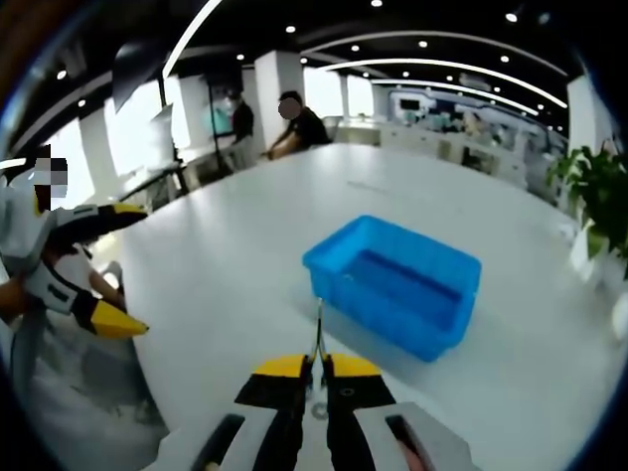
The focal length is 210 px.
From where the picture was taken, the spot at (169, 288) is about 10 inches away.
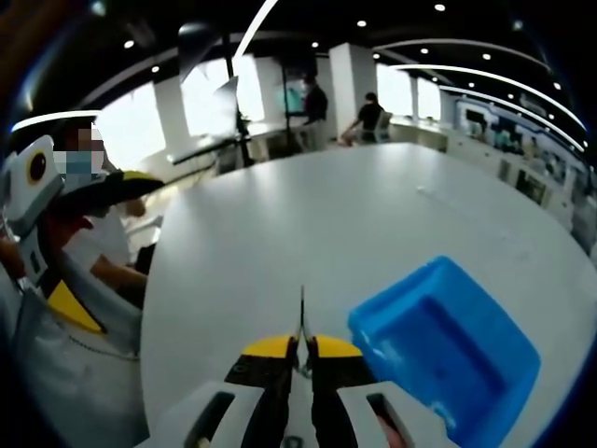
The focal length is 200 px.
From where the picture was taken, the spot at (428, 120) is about 132 inches away.
